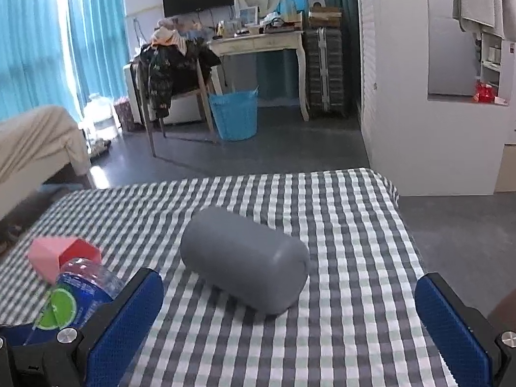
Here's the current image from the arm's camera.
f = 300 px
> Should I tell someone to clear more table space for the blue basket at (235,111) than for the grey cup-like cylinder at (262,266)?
Yes
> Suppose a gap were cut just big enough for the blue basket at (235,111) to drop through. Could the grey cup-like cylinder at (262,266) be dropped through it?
Yes
